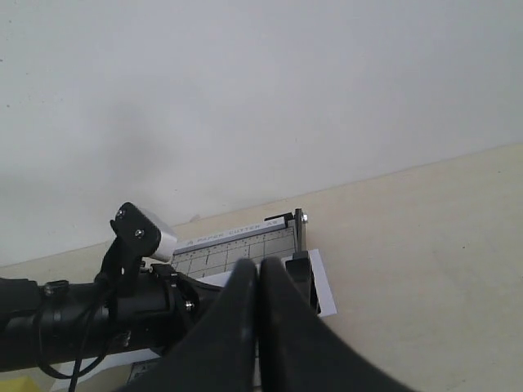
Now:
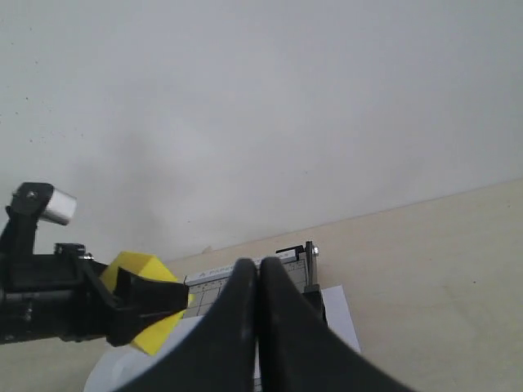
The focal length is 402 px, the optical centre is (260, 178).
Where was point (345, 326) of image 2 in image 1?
[333, 292]
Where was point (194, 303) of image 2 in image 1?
[181, 271]
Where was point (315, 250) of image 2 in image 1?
[304, 217]
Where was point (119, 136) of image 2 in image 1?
[100, 101]
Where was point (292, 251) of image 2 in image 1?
[281, 219]
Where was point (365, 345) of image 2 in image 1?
[353, 310]
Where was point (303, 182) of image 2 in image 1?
[292, 149]
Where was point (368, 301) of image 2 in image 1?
[357, 267]
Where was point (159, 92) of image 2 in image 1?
[141, 54]
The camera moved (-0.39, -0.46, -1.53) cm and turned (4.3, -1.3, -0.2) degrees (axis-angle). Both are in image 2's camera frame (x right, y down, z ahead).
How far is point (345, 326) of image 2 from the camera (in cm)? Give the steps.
Same point in image 1: (333, 292)
Lens distortion: small
Corrected for the turn = (333, 292) rotated by (-4.3, 1.3, 0.2) degrees = (344, 326)
Parallax in x = 344 - 345 = -1 px, too small to triangulate
Estimated depth ≈ 46.0 cm
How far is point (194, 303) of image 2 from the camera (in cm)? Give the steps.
Same point in image 1: (181, 271)
Lens distortion: small
Corrected for the turn = (181, 271) rotated by (-4.3, 1.3, 0.2) degrees = (189, 303)
Parallax in x = 189 - 194 = -5 px, too small to triangulate
Estimated depth ≈ 53.2 cm
